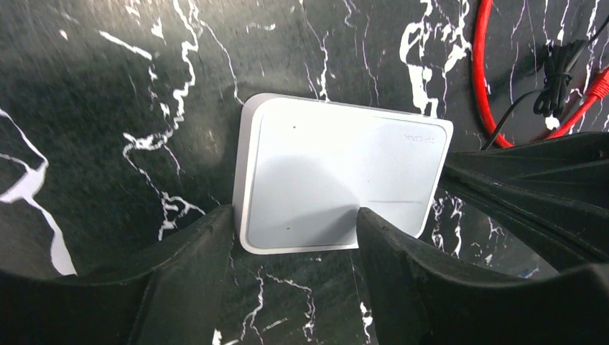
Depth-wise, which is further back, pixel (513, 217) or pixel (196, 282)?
Pixel (513, 217) is deeper.
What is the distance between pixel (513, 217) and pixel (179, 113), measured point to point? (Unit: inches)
It comes to 6.3 inches.
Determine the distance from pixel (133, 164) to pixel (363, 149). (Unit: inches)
Just about 3.8 inches.
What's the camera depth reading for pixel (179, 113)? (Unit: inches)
Looks like 5.0 inches.
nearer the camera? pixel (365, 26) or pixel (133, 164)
Going with pixel (133, 164).
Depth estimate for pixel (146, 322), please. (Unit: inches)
Looks like 2.6 inches.
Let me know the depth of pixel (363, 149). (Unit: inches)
Roughly 5.5 inches.
